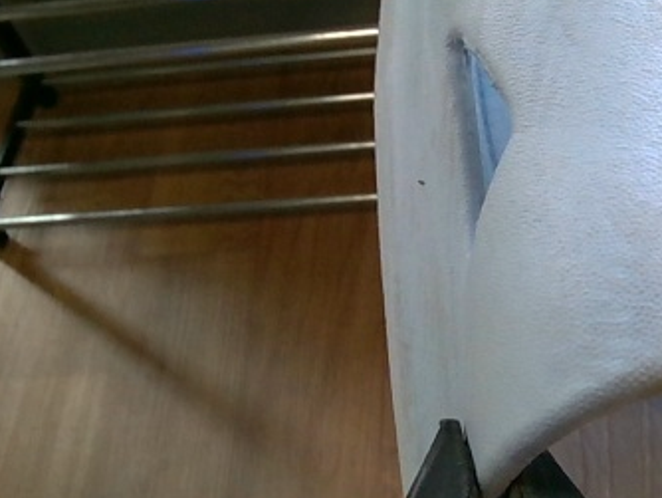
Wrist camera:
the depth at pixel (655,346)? Around 7.2 cm.
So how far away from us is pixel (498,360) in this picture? Somewhere near 8.2 cm.
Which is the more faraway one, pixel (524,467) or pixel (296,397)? Pixel (296,397) is further away.
